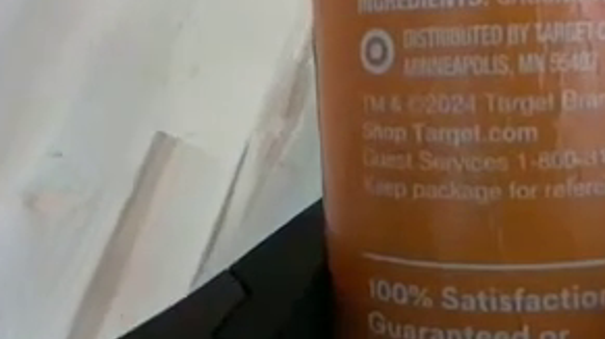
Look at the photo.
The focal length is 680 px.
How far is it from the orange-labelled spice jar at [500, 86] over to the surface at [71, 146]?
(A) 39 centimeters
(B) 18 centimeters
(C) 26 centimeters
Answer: C
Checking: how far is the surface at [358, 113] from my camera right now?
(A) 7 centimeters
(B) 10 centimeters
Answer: A
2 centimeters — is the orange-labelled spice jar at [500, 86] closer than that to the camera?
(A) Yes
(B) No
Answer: B
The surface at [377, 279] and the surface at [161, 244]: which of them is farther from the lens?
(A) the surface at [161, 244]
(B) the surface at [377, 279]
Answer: A
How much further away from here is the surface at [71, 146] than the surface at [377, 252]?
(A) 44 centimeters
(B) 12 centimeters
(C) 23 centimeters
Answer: C
